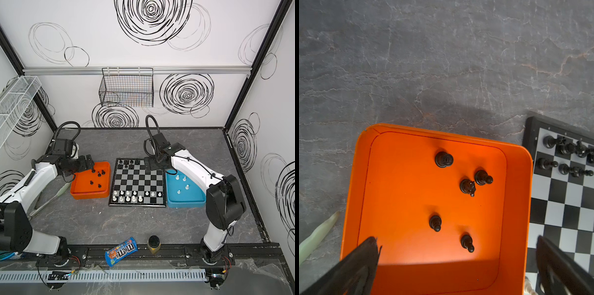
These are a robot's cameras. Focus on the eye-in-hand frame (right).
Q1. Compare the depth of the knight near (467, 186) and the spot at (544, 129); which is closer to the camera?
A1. knight near (467, 186)

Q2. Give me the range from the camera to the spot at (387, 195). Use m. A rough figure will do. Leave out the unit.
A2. 0.20

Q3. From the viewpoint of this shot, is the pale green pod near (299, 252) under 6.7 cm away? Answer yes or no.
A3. no

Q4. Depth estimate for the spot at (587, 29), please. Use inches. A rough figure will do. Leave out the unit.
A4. 11

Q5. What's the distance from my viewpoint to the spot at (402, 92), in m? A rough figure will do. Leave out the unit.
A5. 0.22

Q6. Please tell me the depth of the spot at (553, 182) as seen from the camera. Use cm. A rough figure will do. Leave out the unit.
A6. 24

